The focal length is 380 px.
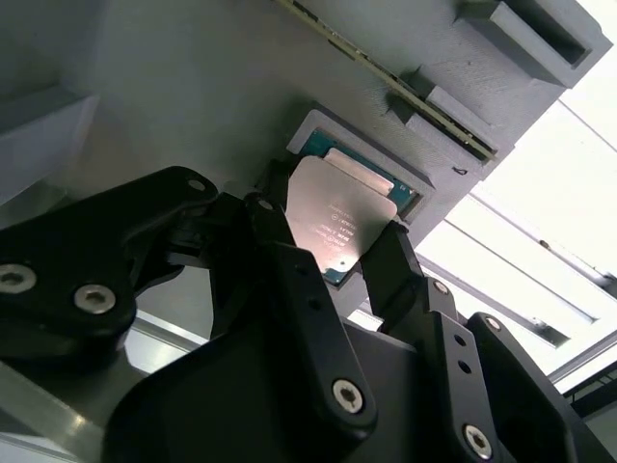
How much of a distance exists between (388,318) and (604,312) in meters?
0.152

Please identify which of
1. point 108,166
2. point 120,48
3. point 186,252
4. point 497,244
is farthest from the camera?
point 497,244

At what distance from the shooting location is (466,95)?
0.137 metres

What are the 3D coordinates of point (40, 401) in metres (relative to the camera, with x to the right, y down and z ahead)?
(-0.038, 0.025, 0.054)

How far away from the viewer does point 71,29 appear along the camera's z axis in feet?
0.420

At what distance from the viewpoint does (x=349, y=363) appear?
6.8 centimetres

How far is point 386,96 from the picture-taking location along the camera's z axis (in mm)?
139

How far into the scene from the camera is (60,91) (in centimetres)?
13.3

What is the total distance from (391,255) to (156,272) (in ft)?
0.266

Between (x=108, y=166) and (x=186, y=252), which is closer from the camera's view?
(x=186, y=252)

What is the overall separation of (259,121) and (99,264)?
91 millimetres

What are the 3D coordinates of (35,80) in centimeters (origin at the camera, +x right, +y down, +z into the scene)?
(-9.8, -5.4, 13.6)

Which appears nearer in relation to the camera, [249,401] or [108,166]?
[249,401]

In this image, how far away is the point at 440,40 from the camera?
128 millimetres

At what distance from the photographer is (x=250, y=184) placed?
15.7 centimetres

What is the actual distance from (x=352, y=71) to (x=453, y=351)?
98 mm

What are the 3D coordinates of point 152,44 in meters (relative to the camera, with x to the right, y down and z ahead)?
(-0.053, -0.064, 0.131)

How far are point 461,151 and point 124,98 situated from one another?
12.1cm

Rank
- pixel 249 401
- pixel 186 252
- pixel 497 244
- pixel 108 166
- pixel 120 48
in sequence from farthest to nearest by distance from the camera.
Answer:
pixel 497 244 → pixel 108 166 → pixel 120 48 → pixel 186 252 → pixel 249 401

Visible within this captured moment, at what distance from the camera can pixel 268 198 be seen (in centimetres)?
12.0

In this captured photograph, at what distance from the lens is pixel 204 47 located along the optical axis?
13.1 cm

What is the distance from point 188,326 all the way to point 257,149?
0.346 feet

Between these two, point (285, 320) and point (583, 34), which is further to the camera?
point (583, 34)
